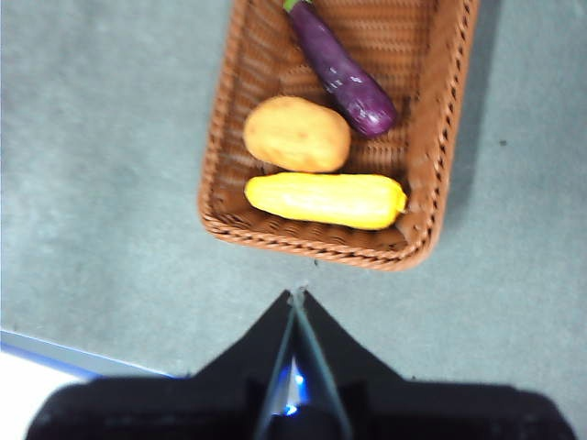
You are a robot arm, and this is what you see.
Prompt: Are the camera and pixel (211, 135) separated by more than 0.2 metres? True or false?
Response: True.

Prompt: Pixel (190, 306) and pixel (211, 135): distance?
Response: 0.171 metres.

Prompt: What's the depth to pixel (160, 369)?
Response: 0.406 metres.

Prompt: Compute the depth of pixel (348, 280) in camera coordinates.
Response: 0.366 metres.

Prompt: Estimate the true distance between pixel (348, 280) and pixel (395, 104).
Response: 0.159 metres.

